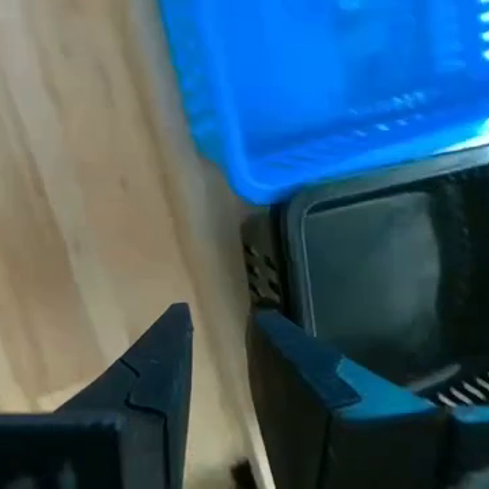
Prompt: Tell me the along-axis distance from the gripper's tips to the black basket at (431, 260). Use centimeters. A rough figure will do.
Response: Approximately 13 cm.

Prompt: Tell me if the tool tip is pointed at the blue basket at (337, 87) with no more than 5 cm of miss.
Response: No

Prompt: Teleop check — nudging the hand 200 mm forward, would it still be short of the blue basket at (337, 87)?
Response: No

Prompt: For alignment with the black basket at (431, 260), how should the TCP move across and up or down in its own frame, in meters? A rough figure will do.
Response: The sideways and vertical offset from the gripper's axis to the black basket at (431, 260) is 0.13 m right and 0.04 m down.

